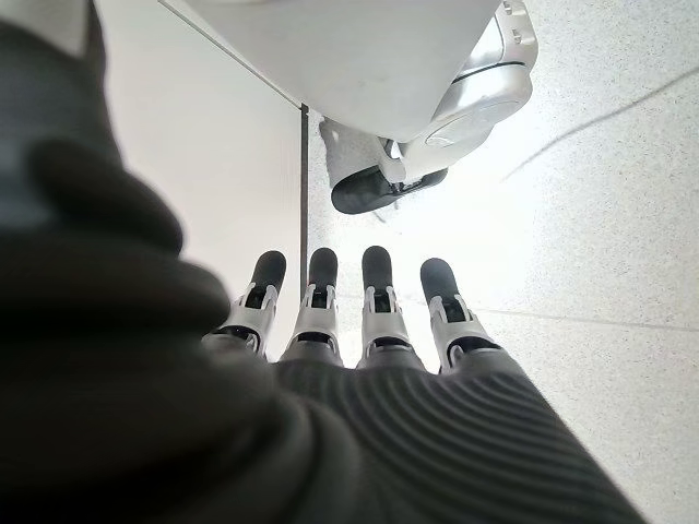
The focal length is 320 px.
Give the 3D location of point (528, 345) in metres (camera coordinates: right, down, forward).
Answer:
(0.319, 0.126, 0.504)

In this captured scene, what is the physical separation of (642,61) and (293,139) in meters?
0.466

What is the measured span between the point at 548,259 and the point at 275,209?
0.403 m

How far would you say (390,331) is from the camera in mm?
101

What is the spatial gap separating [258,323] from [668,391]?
64.7 cm

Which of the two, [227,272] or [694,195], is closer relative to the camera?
[227,272]

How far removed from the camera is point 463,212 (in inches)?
19.34

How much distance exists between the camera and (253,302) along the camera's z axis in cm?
11.0

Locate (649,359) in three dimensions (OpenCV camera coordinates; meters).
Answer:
(0.471, 0.138, 0.460)

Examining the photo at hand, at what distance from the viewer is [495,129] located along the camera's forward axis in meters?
0.455

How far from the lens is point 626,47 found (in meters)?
0.412

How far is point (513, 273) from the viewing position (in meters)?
0.492

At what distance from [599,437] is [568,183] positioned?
1.264ft

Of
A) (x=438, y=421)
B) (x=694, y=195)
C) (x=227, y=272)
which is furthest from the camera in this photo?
(x=694, y=195)

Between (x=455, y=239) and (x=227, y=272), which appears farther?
(x=455, y=239)

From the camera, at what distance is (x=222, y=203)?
27.9cm

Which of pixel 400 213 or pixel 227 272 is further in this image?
pixel 400 213

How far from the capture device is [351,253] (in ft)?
1.746

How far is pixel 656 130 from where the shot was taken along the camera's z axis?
418 mm

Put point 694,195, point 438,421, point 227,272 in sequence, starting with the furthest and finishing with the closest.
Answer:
1. point 694,195
2. point 227,272
3. point 438,421

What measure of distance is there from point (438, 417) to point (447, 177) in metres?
0.481

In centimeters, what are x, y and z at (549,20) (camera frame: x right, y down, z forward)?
(30.3, -32.4, 42.6)

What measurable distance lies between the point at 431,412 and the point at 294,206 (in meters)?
0.396
